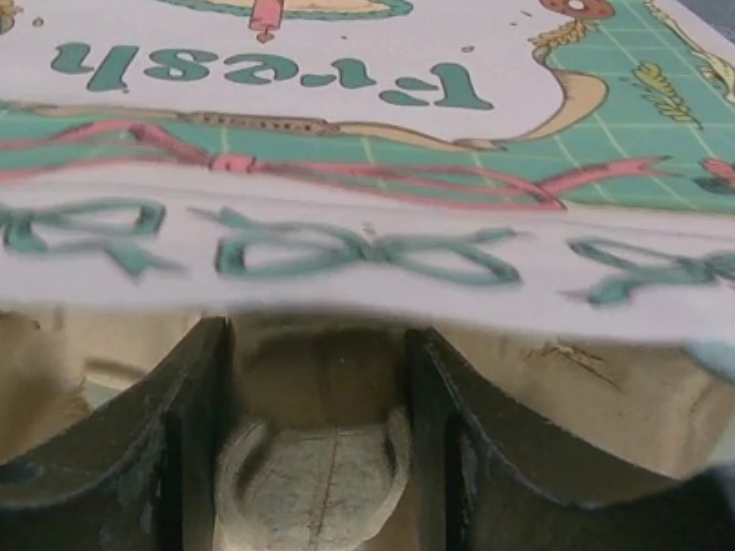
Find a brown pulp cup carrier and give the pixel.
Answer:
[312,493]

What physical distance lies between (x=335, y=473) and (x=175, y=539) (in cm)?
4.2

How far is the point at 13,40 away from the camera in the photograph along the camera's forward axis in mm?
138

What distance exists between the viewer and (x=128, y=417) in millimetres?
92

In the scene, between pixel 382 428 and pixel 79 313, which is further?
pixel 79 313

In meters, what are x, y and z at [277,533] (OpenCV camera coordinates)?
(-0.016, 0.044, 0.124)

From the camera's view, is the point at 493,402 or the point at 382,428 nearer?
the point at 493,402

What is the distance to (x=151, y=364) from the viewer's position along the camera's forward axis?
166mm

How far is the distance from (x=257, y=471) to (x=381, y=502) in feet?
0.074

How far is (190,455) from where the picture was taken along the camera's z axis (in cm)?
9.6

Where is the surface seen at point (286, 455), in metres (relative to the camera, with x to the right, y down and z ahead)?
(-0.014, 0.031, 0.124)

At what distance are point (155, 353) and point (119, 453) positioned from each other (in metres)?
0.089

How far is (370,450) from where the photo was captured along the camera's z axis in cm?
12.7

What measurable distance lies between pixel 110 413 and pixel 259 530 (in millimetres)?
42

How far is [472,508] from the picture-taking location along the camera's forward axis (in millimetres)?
75

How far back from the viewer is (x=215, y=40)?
14.6 centimetres

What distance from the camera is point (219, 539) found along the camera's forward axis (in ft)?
0.412

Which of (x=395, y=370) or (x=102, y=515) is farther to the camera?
(x=395, y=370)
